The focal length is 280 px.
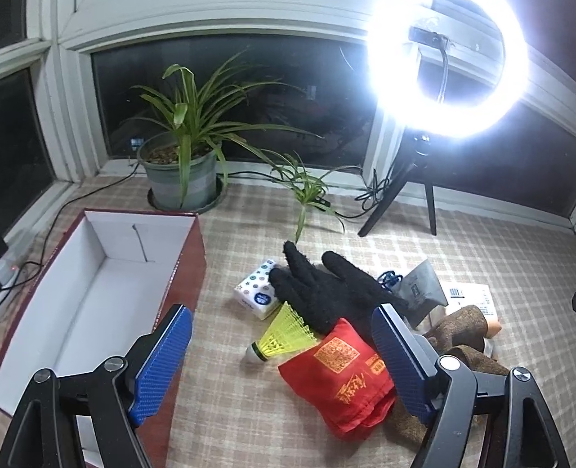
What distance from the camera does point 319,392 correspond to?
25.0cm

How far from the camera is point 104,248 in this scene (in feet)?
1.240

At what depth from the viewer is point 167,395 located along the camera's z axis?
231mm

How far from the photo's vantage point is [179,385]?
268 mm

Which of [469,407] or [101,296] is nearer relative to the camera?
[469,407]

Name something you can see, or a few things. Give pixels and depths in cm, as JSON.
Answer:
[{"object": "open box", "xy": [76, 307], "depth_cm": 30.5}, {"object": "red pouch", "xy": [343, 376], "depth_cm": 25.3}]

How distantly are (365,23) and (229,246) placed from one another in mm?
440

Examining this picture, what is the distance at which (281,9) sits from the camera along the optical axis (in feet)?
1.120

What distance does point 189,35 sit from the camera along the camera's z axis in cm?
40.7

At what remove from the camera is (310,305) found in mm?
343

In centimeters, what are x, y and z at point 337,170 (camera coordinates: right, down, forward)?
(11.1, -14.3, 61.0)

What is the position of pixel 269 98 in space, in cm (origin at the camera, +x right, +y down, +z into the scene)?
(-3.6, -26.6, 49.9)

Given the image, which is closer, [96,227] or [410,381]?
[410,381]

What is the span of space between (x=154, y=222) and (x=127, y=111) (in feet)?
1.199

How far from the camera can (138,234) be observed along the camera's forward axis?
1.196ft

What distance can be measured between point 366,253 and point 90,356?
452 mm

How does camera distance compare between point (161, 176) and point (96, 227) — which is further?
point (161, 176)

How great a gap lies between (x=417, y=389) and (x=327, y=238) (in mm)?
413
